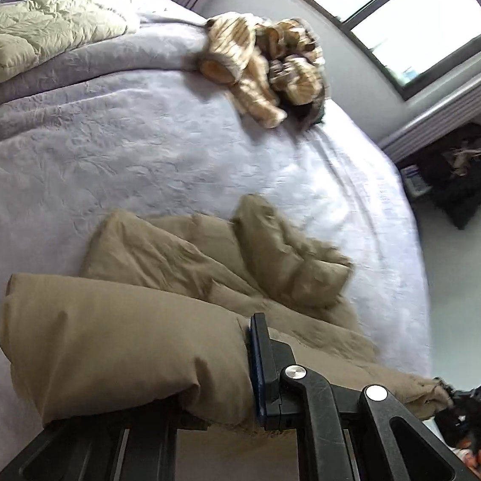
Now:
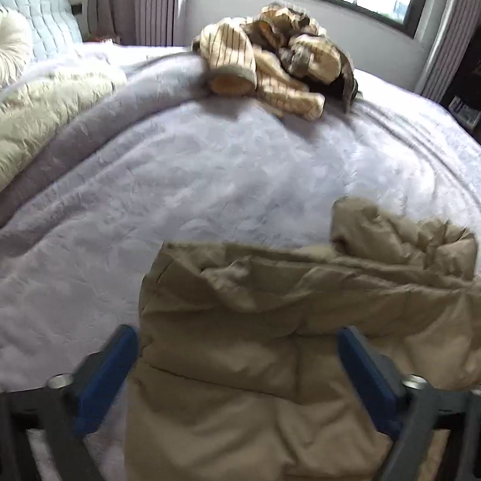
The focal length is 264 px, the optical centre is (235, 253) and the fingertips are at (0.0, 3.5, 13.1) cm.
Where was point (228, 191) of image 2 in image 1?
[173, 155]
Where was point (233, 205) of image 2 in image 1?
[171, 167]
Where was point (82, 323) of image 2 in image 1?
[30, 213]
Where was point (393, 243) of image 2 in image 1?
[275, 237]
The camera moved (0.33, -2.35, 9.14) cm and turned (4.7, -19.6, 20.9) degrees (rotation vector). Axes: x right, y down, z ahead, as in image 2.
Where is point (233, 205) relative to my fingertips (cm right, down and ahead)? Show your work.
Match in image 1: (171, 167)
Lens distortion: small
With the camera's turn undone = (171, 167) rotated by (-4.7, 19.6, -20.9) degrees = (240, 204)
Parallax in x = 240 − 233 = 7 px, too small to triangulate
Depth by eye ≈ 34.6 cm
Right of the camera = (x − centre x) × depth / focal length = (233 − 235) × 34.6 / 264 = -0.3 cm
Down from the camera = (y − centre y) × depth / focal length = (205 − 253) × 34.6 / 264 = -6.3 cm
From the fingertips = (right, down, depth) − fingertips = (-0.3, -6.3, 34.6) − (0.0, 3.5, 13.1) = (-0.3, -9.8, 21.5) cm
Between the fingers? no
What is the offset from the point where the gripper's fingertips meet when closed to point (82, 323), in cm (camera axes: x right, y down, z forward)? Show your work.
Match in image 1: (30, 213)
Lens distortion: too large to triangulate
Depth by eye ≈ 24.0 cm
Right of the camera ≈ -16.3 cm
Down from the camera ≈ 7.4 cm
From the fingertips = (right, down, depth) − fingertips = (-16.3, 7.4, 24.0) − (0.0, 3.5, 13.1) = (-16.3, 3.9, 10.9) cm
Between the fingers? no
